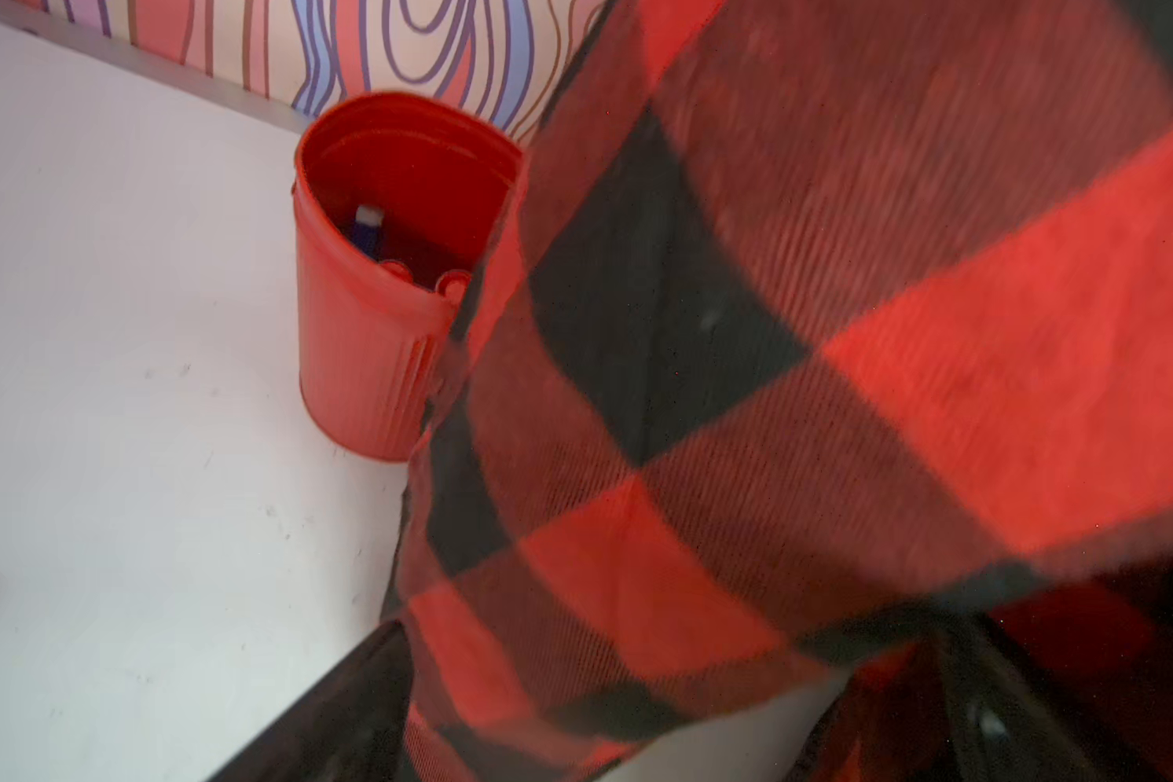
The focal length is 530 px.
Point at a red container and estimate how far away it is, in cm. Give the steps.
Position in the image: (394, 152)
Opposite edges: (311, 415), (430, 99)
Size in the image = sqrt((430 - 311)^2 + (415 - 99)^2) = 338 px
True size ≈ 16.8 cm
Depth = focal length * true size / size in the image = 530 * 16.8 / 338 = 26.3 cm
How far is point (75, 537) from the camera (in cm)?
22.9
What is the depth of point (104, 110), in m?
0.321
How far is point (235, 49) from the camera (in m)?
0.371
